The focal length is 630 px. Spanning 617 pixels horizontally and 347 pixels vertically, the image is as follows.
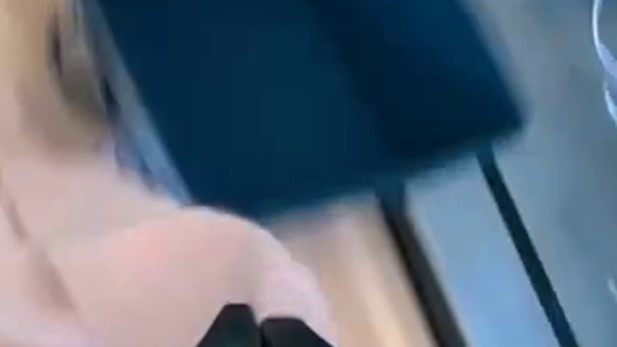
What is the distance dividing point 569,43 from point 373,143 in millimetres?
1913

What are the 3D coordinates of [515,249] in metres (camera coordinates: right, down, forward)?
(0.544, 0.209, 1.789)

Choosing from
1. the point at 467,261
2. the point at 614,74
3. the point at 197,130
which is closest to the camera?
the point at 197,130

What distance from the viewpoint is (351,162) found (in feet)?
1.86

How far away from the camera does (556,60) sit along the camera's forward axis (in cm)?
220.6

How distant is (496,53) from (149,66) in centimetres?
26.7

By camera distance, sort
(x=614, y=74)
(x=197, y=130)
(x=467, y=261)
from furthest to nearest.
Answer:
(x=614, y=74) → (x=467, y=261) → (x=197, y=130)

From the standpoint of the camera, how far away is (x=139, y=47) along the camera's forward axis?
0.52 m

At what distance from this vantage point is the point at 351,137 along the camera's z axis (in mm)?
581

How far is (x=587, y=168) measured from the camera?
206.7 cm

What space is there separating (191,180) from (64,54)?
144 millimetres

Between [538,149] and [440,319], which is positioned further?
[538,149]

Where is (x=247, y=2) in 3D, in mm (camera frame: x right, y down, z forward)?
(-58, -155, 590)

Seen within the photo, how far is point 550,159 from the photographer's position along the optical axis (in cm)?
199.4

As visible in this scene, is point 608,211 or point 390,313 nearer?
point 390,313

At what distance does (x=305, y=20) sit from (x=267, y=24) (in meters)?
0.04

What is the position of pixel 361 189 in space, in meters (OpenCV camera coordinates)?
(0.033, 0.011, 0.427)

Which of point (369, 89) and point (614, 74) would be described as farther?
point (614, 74)

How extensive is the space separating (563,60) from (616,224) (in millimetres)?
559

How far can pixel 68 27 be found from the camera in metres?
0.50

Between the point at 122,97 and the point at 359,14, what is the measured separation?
26.0 centimetres

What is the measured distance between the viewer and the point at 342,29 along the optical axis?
608 mm

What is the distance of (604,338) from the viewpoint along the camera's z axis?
1.81 m
